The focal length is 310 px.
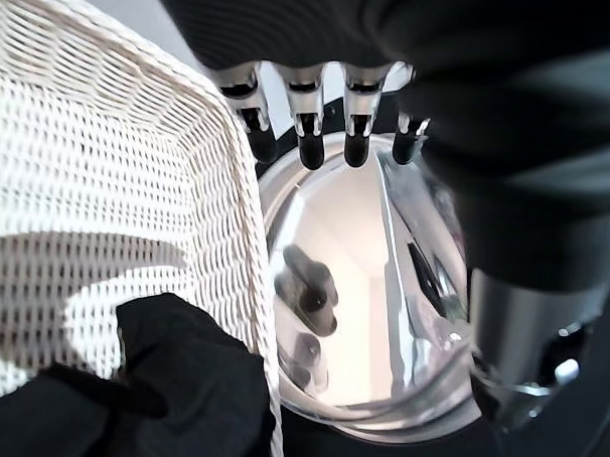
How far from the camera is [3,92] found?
0.708 feet

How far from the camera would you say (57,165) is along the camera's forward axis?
0.227m

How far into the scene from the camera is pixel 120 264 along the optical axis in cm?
23.4

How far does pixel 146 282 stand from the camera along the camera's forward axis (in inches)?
9.57

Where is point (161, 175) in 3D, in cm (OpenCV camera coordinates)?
(-12.8, -4.7, 29.0)

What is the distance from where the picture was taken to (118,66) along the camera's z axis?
0.247m

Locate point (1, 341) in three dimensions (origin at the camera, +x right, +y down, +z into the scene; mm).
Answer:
(-162, 61, 169)

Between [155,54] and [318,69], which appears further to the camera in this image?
[155,54]

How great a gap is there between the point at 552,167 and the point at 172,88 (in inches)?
11.48

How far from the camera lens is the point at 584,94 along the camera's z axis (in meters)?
0.043

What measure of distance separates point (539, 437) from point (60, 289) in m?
0.353

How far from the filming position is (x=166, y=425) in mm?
158

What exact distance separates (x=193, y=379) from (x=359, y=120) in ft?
0.538

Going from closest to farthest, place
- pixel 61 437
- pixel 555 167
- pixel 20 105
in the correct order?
pixel 555 167 → pixel 61 437 → pixel 20 105

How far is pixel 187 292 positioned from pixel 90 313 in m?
0.072

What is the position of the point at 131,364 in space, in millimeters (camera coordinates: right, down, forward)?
(-109, 86, 198)

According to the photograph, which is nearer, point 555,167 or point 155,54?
point 555,167

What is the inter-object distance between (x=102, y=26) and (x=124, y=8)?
0.124 metres

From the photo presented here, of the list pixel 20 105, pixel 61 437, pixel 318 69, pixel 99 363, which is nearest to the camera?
pixel 318 69

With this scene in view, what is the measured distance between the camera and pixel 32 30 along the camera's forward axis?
209 millimetres

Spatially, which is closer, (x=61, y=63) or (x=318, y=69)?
(x=318, y=69)

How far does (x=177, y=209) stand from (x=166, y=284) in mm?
70

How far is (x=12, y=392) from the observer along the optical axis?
0.159 m
